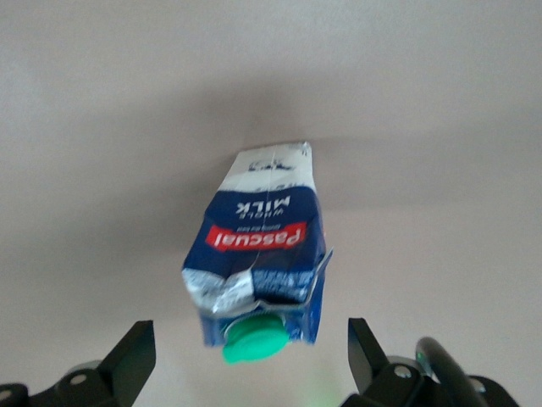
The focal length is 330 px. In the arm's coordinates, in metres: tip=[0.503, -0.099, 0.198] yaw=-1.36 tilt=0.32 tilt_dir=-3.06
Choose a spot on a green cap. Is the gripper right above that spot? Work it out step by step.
Green cap: pixel (255, 338)
Where the gripper would land: (251, 324)
Error right in the picture ~ 0.003 m
Error up in the picture ~ -0.007 m
Picture right, in the arm's axes = (cos(yaw), sin(yaw)) = (cos(-1.36), sin(-1.36)) = (0.209, -0.978)
Picture up, in the arm's axes = (-sin(yaw), cos(yaw)) = (0.978, 0.209)
Move = error right * picture right + error up * picture up = 0.003 * (0.209, -0.978) + (-0.007) * (0.978, 0.209) = (-0.006, -0.004) m
Goal = tip + move = (0.503, -0.099) + (-0.006, -0.004) = (0.497, -0.103) m
Length of the move = sqrt((-0.006)**2 + (-0.004)**2) = 0.007 m
Lined up (within 0.02 m)? 0.007 < 0.02, so yes
